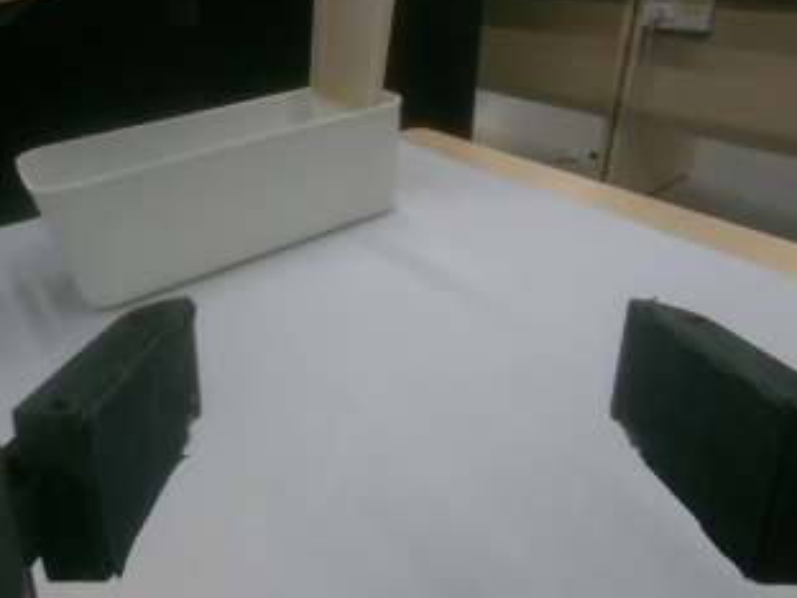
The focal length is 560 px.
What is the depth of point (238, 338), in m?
0.350
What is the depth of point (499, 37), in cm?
186.7
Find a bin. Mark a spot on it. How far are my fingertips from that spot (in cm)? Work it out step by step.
Where the fingertips would meet: at (400, 323), depth ≈ 11.2 cm
Bin: at (200, 208), depth ≈ 38.0 cm
Ahead = object depth − fingertip depth = 38.0 − 11.2 = 26.8 cm
Right of the fingertips ≈ -11.6 cm
Down from the fingertips ≈ -6.3 cm
Straight-line distance = √(ahead² + right² + down²) = √(26.8² + (-11.6)² + (-6.3)²) = 29.9 cm
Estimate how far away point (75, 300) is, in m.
0.399
